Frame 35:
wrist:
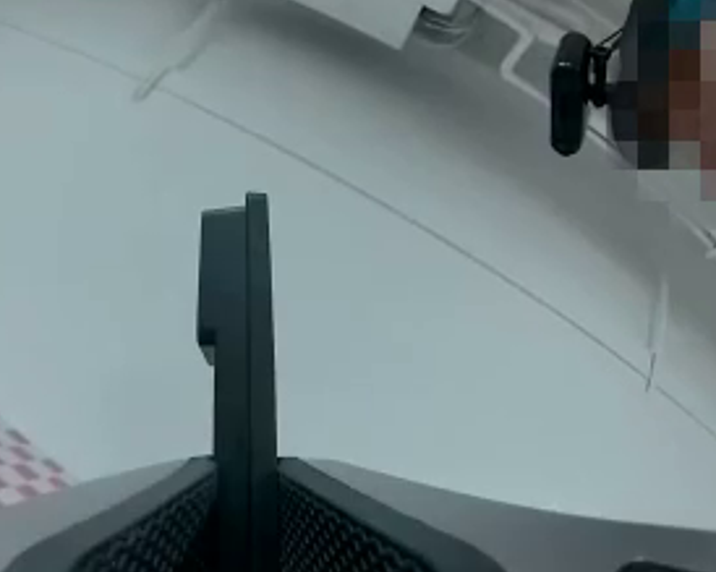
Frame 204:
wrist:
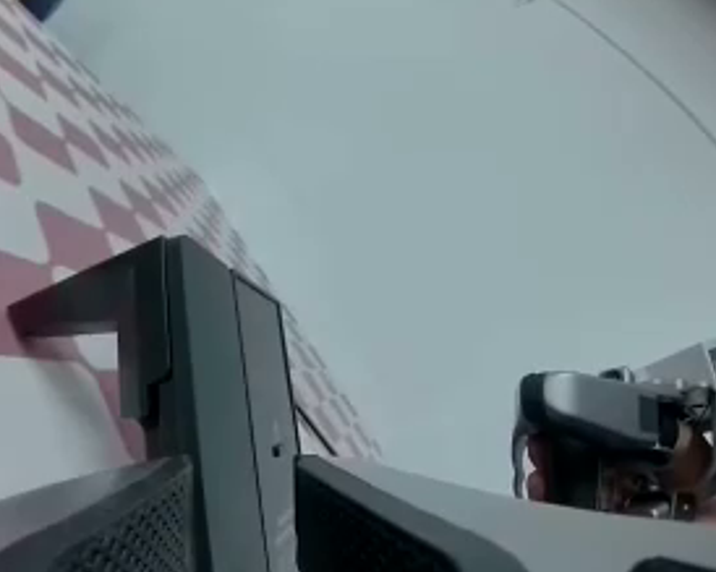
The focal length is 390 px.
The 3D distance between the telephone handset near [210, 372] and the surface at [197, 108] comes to 1.36 m.
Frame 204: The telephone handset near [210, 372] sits 0.13 m from the camera.
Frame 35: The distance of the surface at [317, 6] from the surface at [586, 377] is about 1.95 m.
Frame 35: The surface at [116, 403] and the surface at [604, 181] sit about 2.48 m from each other.
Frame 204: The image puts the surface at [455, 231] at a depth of 1.07 m.
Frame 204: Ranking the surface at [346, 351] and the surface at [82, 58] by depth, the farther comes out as the surface at [82, 58].
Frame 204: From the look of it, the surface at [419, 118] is 1.14 m from the camera.
